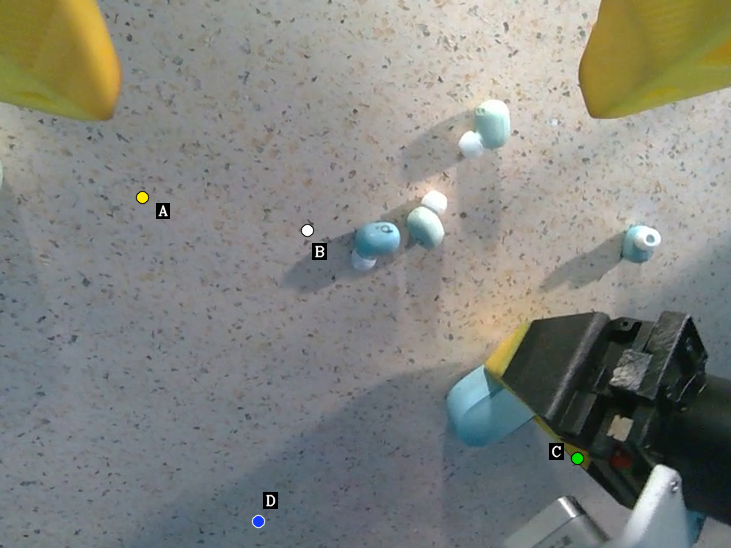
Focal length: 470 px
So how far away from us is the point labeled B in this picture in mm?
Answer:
221 mm.
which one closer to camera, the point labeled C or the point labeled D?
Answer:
The point labeled C.
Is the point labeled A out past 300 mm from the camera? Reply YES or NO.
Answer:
NO.
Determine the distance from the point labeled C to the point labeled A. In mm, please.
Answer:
227 mm.
